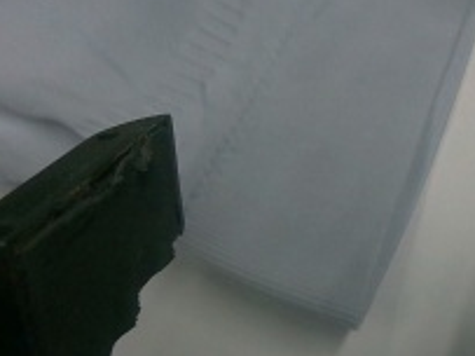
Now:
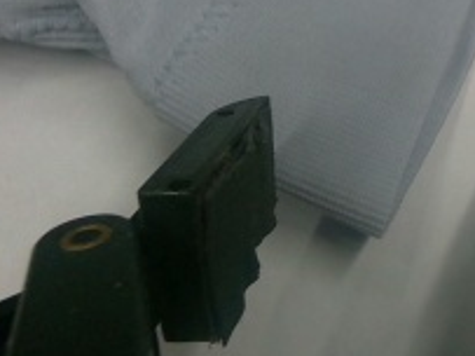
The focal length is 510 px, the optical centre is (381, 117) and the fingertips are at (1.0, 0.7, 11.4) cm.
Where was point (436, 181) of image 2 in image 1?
[404, 277]
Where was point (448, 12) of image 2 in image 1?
[404, 133]
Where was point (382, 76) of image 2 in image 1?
[351, 195]
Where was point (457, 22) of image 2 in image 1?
[413, 140]
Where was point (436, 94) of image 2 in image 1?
[397, 205]
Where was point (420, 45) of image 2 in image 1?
[381, 166]
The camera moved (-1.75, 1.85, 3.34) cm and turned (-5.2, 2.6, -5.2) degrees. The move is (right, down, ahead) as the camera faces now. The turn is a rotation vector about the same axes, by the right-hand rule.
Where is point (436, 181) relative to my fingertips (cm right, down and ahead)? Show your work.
In image 1: (404, 277)
Lens distortion: small
Corrected for the turn = (404, 277) rotated by (5.2, -2.6, 5.2) degrees = (368, 228)
Parallax in x = 368 - 436 = -68 px
Pixels from centre = 368 - 381 = -13 px
Depth = (focal length × move right - pixels from centre × move ahead) / parallax = (510 × (-1.75) - (-13) × 3.34) / (-68) = (-892.5 - (-43.42)) / (-68) = -849.08 / (-68) = 12.5 cm
Right of the camera = (x - centre x) × depth / focal length = (436 - 381) × 12.5 / 510 = 1.3 cm
Down from the camera = (y - centre y) × depth / focal length = (181 - 117) × 12.5 / 510 = 1.6 cm
From the fingertips = (right, down, depth) - fingertips = (1.3, 1.6, 12.5) - (1.0, 0.7, 11.4) = (0.3, 0.9, 1.1) cm
Between the fingers? maybe
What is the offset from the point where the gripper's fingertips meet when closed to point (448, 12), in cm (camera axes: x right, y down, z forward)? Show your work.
In image 1: (404, 133)
Lens distortion: small
Corrected for the turn = (404, 133) rotated by (5.2, -2.6, 5.2) degrees = (381, 88)
Parallax in y = 88 - 12 = 76 px
Pixels from centre = 88 - 117 = -29 px
Depth = (focal length × move down - pixels from centre × move ahead) / parallax = (510 × 1.85 - (-29) × 3.34) / 76 = (943.5 - (-96.86)) / 76 = 1040.36 / 76 = 13.7 cm
Right of the camera = (x - centre x) × depth / focal length = (448 - 381) × 13.7 / 510 = 1.8 cm
Down from the camera = (y - centre y) × depth / focal length = (12 - 117) × 13.7 / 510 = -2.8 cm
From the fingertips = (right, down, depth) - fingertips = (1.8, -2.8, 13.7) - (1.0, 0.7, 11.4) = (0.8, -3.5, 2.3) cm
Between the fingers? no
